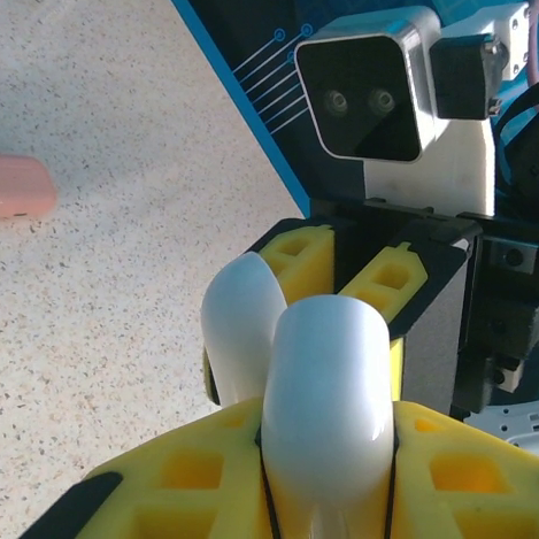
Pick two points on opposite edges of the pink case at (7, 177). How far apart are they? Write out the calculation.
Physical span ≈ 4.3 cm
Edges: (7, 155), (7, 216)
Span in pixels = 216 - 155 = 61 px
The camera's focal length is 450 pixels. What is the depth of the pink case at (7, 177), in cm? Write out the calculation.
Depth = focal length × physical span / span in pixels = 450 × 4.3 / 61 = 31.7 cm
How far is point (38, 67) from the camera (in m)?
0.38
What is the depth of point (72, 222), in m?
0.35
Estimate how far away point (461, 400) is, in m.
0.16
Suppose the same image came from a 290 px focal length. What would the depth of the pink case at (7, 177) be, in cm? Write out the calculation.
Depth = focal length × physical span / span in pixels = 290 × 4.3 / 61 = 20.4 cm
